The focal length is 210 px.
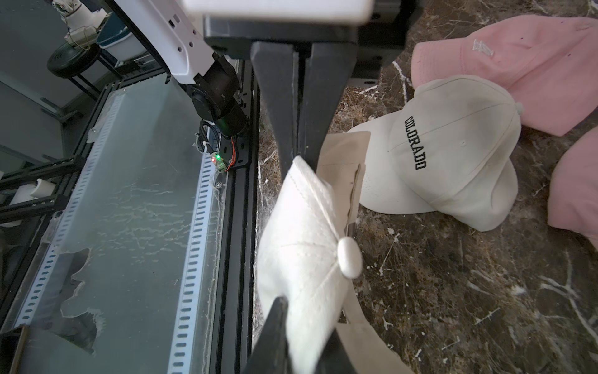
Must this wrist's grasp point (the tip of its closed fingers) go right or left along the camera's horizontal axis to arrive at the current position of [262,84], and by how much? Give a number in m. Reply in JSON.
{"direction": "left", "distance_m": 0.018}

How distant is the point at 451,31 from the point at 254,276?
59.8 centimetres

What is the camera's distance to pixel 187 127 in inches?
20.52

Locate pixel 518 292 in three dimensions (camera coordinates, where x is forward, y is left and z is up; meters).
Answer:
(0.248, -0.262, -0.118)

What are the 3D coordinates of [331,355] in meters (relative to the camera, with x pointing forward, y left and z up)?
(0.061, -0.010, -0.046)

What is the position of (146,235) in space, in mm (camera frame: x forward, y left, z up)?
(418, 304, -92)

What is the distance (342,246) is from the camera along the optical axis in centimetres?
7.9

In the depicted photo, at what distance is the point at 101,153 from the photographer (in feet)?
1.882

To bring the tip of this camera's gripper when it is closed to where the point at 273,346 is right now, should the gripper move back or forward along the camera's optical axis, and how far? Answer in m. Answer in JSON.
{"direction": "back", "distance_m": 0.032}

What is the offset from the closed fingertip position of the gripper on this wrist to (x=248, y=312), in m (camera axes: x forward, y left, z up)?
(0.220, 0.075, -0.127)

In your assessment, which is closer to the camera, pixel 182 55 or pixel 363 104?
pixel 182 55

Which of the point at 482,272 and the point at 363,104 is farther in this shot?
the point at 363,104

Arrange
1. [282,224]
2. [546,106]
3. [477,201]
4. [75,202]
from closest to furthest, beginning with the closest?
[282,224], [477,201], [546,106], [75,202]

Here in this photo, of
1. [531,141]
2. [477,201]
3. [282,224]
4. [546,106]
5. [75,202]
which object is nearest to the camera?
[282,224]

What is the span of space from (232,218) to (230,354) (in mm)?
192

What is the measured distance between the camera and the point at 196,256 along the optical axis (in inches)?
14.59

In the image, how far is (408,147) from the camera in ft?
1.013

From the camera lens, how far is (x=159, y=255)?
391 millimetres

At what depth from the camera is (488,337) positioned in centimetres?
23.9

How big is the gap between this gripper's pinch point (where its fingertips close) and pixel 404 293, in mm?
242

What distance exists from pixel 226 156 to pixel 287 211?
1.242 feet

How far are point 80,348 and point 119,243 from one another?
16.5 cm

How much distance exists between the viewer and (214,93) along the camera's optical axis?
34.9 cm

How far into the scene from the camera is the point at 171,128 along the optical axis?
537 millimetres

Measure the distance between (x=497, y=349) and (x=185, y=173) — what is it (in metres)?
0.558

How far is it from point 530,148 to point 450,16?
330 mm

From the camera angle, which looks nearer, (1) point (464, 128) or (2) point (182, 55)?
(1) point (464, 128)
